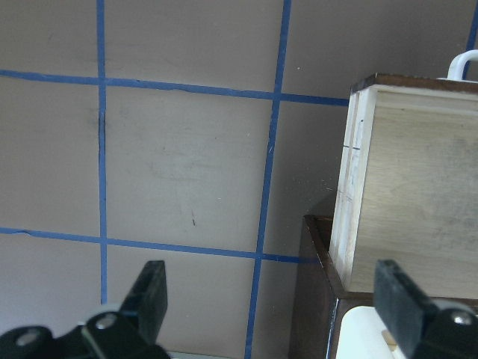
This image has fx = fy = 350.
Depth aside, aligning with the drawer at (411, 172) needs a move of 16 centimeters to the right and 0 centimeters up.
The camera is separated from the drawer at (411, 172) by 37 centimeters.
